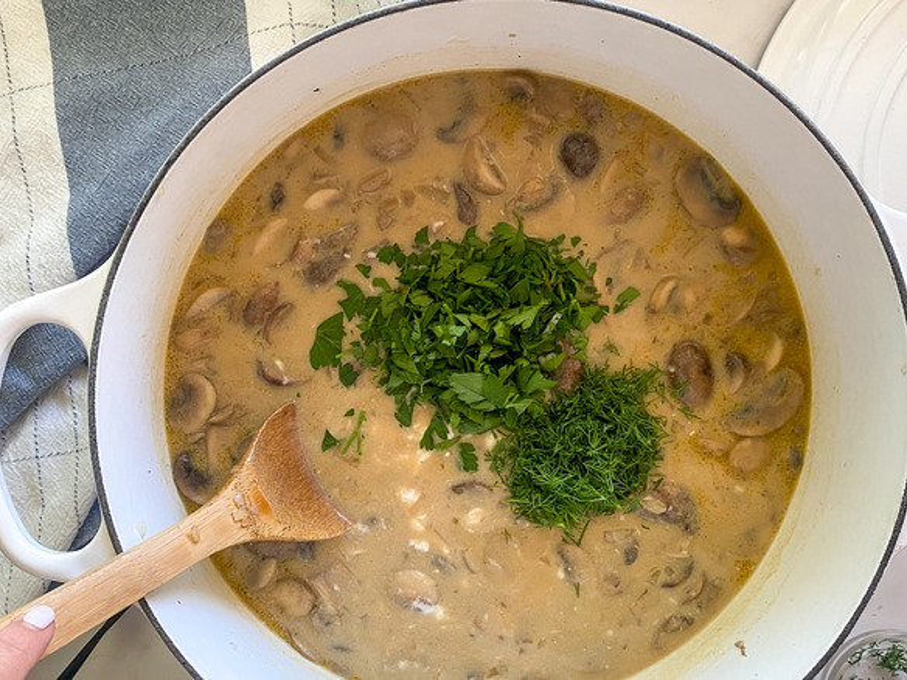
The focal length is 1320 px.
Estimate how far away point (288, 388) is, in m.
0.459
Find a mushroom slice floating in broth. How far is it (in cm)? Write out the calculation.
Position in the image: (767, 404)
Edge pixels: (732, 430), (800, 378)
Size in pixels = sqrt((800 - 732)^2 + (430 - 378)^2) = 86 px
Real size ≈ 3.0 cm
Distance = focal length * real size / size in pixels = 1320 * 3.0 / 86 = 46.0 cm
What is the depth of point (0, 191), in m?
0.461
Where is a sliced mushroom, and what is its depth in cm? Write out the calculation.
Position in the image: (707, 191)
Edge pixels: (685, 160), (729, 222)
Size in pixels = sqrt((729 - 685)^2 + (222 - 160)^2) = 76 px
Real size ≈ 2.6 cm
Distance = focal length * real size / size in pixels = 1320 * 2.6 / 76 = 45.2 cm
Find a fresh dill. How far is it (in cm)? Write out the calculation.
Position in the image: (584, 451)
Edge pixels: (513, 510), (660, 381)
Size in pixels = sqrt((660 - 513)^2 + (510 - 381)^2) = 196 px
Real size ≈ 6.6 cm
Distance = focal length * real size / size in pixels = 1320 * 6.6 / 196 = 44.4 cm
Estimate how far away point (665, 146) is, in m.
0.459
